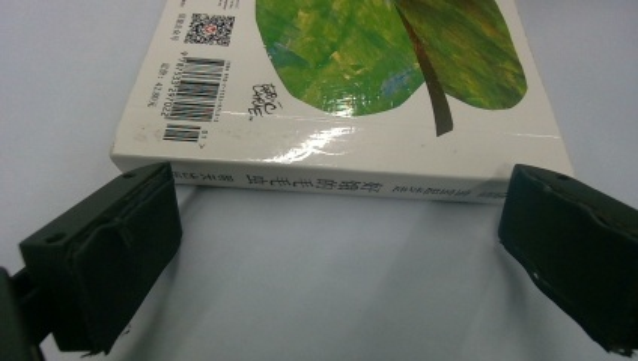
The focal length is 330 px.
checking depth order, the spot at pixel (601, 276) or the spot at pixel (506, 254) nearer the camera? the spot at pixel (601, 276)
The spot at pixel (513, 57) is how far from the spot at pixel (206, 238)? approx. 11.3 centimetres
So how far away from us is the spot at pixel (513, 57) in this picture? approx. 10.6 centimetres
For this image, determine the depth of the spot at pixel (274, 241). approx. 9.9 centimetres
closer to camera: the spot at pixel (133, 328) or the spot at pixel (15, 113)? the spot at pixel (133, 328)
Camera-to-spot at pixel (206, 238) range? approx. 9.8 centimetres
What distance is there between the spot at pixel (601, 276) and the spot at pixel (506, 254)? approx. 4.1 centimetres
